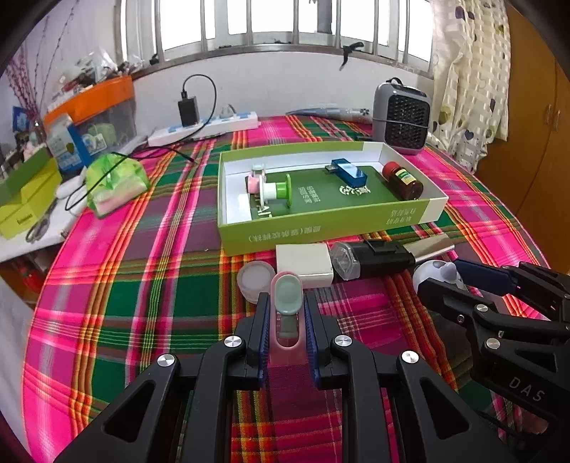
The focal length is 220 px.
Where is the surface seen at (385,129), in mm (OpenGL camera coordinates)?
(174, 194, -312)

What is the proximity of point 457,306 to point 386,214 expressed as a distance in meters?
0.115

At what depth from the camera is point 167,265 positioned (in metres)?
0.176

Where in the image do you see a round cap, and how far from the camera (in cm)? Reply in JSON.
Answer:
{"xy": [255, 280], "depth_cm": 14.7}

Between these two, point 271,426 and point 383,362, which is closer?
point 383,362

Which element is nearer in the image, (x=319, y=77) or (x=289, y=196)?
(x=289, y=196)

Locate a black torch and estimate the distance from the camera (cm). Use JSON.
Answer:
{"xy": [371, 258], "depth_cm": 14.1}

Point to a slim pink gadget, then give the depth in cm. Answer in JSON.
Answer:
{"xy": [286, 303], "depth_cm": 10.7}

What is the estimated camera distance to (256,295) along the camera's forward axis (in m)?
0.141

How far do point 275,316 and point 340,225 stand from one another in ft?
0.346

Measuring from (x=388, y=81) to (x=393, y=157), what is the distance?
0.622 ft

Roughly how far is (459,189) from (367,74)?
546 millimetres

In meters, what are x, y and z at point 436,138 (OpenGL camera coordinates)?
(0.476, 0.325, -0.507)

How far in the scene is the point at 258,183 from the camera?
22.8 cm

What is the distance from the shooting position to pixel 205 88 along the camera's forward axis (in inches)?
20.23

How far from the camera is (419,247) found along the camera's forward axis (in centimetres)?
17.5

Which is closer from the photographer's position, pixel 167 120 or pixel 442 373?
pixel 442 373

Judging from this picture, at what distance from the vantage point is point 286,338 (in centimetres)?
10.3

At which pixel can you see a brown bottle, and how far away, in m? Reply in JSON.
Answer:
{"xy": [403, 180], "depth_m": 0.225}

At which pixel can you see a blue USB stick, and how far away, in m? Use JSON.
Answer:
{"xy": [347, 169], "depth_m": 0.254}

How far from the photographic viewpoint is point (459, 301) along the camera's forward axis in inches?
3.50

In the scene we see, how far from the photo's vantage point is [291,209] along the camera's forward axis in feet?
0.729

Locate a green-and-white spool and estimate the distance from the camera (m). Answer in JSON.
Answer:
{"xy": [276, 191], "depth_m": 0.208}
